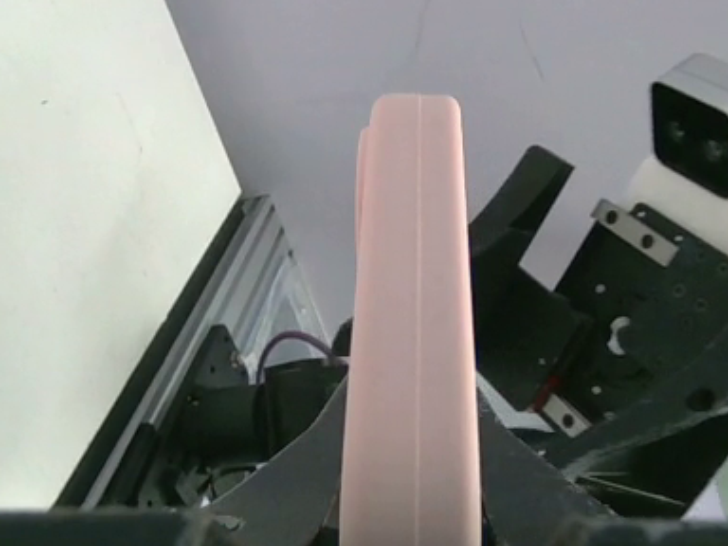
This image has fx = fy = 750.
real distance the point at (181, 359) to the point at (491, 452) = 20.3 inches
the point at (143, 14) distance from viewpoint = 24.7 inches
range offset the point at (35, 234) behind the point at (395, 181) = 14.2 inches
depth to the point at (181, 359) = 23.3 inches
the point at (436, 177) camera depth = 3.9 inches
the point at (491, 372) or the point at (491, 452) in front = the point at (491, 452)
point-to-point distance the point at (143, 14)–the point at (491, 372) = 18.1 inches
